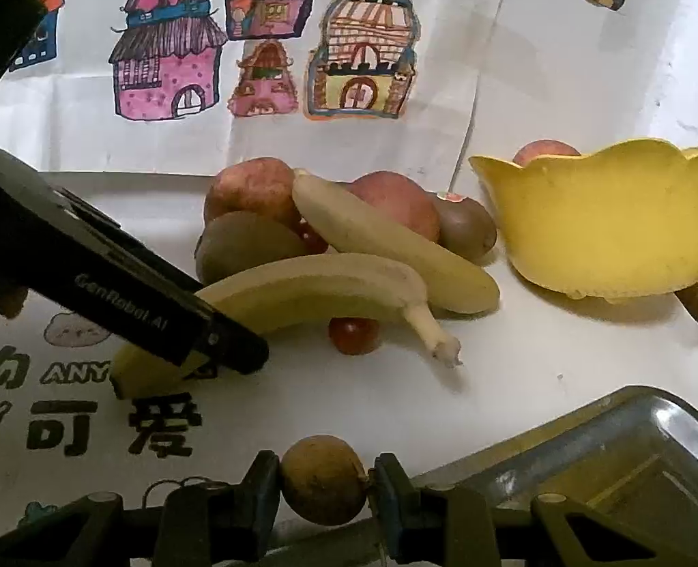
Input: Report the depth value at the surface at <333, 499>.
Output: Around 12.6 centimeters.
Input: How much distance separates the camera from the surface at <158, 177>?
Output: Around 35.0 centimeters.
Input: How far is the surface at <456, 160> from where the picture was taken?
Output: The camera is 41.8 centimeters from the surface at <456, 160>.
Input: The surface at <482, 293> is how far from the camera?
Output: It's roughly 30.1 centimeters from the lens.
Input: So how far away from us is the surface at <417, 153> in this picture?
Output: 40.5 centimeters or so.
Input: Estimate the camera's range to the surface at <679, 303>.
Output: 40.6 centimeters from the camera.
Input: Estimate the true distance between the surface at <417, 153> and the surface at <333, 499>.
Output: I'd say 32.8 centimeters.
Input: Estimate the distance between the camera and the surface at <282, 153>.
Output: Depth: 37.0 centimeters.
